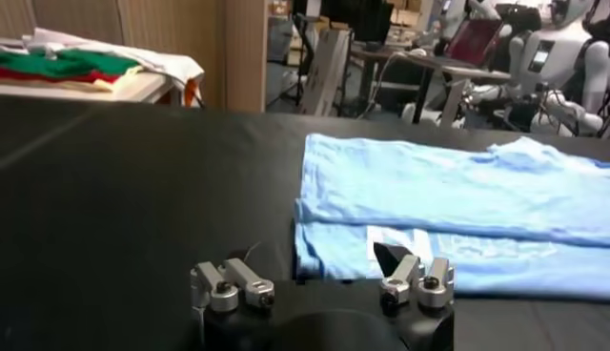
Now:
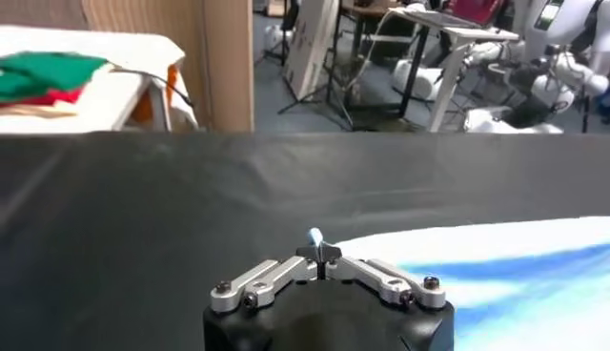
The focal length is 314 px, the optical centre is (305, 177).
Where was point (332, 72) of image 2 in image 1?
[340, 109]
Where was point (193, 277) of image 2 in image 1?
[186, 178]
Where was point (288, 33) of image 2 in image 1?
[303, 78]
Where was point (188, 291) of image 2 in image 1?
[180, 184]
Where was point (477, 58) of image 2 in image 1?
[476, 98]
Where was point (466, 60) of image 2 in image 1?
[466, 99]
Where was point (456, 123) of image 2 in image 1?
hidden
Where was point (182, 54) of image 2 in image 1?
[201, 71]
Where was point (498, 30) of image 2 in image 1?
[491, 70]
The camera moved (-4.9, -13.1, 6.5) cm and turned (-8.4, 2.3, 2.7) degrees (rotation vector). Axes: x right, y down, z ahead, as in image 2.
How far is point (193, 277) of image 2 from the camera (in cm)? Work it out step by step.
Match in image 1: (186, 178)
Lens distortion: small
Without the rotation = (186, 178) rotated by (8.4, -2.3, -2.7) degrees = (169, 137)
Parallax in y = 137 - 277 = -140 px
Pixels from centre = 137 - 177 = -40 px
Depth = (focal length * move down - pixels from centre * move ahead) / parallax = (314 * (-13.1) - (-40) * 6.5) / (-140) = (-4113.4 - (-260)) / (-140) = -3853.4 / (-140) = 27.5 cm
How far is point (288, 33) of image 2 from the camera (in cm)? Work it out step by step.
Match in image 1: (303, 78)
Lens distortion: small
Without the rotation = (303, 78) rotated by (8.4, -2.3, -2.7) degrees = (284, 25)
Parallax in y = 25 - 33 = -8 px, too small to triangulate
Depth ≈ 354.2 cm
